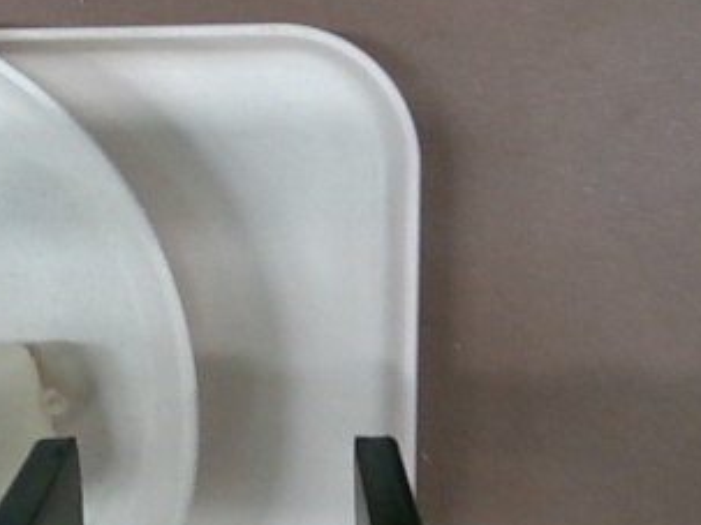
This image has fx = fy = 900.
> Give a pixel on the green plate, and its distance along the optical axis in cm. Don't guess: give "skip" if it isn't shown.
skip
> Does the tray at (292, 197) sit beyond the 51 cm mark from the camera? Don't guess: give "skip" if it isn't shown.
No.
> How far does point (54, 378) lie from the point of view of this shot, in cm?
About 23.9 cm.
